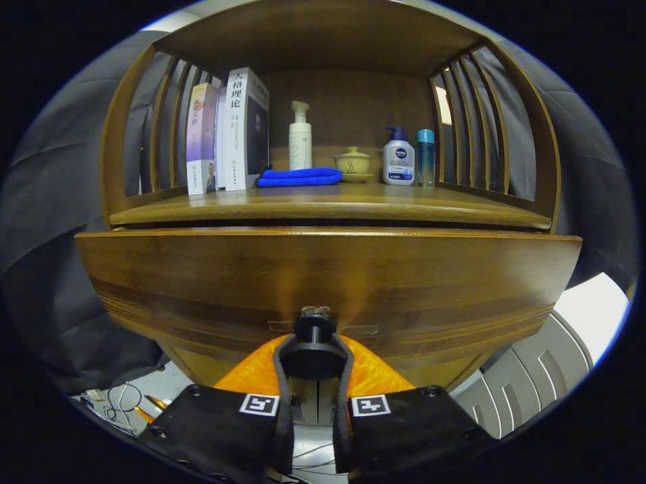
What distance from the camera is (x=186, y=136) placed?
0.942 ft

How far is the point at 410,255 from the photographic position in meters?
0.13

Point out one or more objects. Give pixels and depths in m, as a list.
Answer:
- drawer (327, 282): 0.140 m
- blue cloth (300, 177): 0.338 m

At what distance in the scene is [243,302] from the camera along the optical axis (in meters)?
0.15

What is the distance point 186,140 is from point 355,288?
0.38m

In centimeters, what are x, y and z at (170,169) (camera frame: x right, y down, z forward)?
(-26.2, -14.9, 29.5)

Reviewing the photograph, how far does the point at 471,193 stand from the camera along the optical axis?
325mm

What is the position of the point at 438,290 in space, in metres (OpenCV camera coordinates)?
(0.083, 0.039, 0.140)

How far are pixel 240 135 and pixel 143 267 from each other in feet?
0.84

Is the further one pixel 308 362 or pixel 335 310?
pixel 335 310

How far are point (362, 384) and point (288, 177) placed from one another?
327 mm

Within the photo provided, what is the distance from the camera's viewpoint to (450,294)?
0.14 metres

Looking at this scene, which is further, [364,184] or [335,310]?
[364,184]

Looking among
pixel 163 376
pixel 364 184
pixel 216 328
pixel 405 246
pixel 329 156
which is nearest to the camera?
pixel 405 246

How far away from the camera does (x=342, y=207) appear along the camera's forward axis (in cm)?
16.2

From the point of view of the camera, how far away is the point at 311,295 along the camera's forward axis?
0.14 m

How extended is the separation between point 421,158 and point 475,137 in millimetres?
132

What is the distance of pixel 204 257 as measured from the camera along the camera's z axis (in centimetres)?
13.8
